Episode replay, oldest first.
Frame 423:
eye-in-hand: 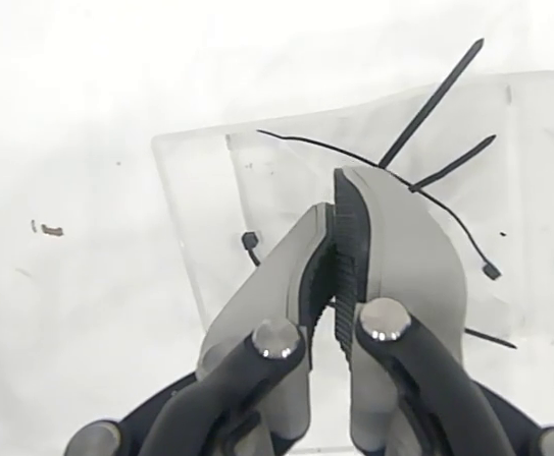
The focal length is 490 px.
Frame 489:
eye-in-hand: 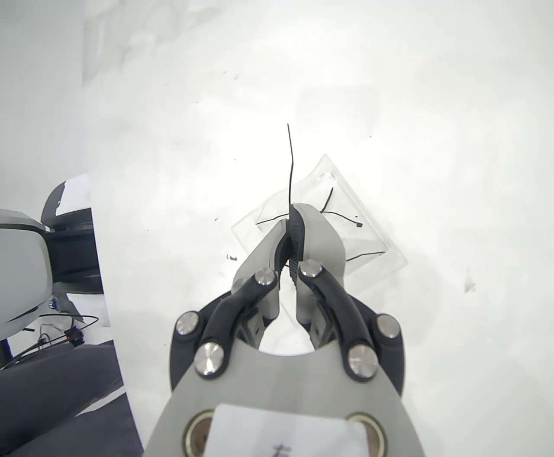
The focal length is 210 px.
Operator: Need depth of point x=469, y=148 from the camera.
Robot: 14.6 cm
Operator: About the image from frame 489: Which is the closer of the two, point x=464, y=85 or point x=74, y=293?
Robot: point x=464, y=85
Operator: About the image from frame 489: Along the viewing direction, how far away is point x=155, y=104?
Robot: 22.4 cm
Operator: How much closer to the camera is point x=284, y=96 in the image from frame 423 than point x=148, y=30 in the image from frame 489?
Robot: 8.3 cm
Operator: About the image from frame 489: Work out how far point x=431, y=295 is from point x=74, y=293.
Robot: 120.1 cm
